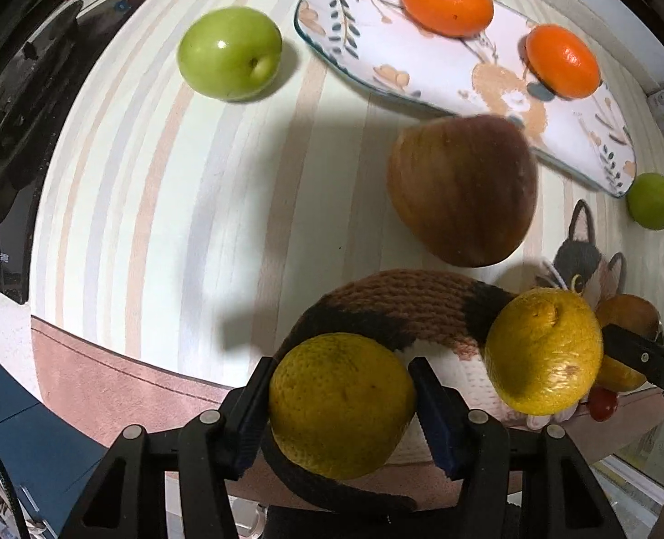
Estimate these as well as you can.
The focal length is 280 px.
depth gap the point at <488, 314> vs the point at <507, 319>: 28 mm
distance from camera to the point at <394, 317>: 134 mm
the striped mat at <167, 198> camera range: 133 mm
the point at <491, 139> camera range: 75 mm
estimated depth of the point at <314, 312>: 133 mm
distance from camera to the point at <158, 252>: 133 mm
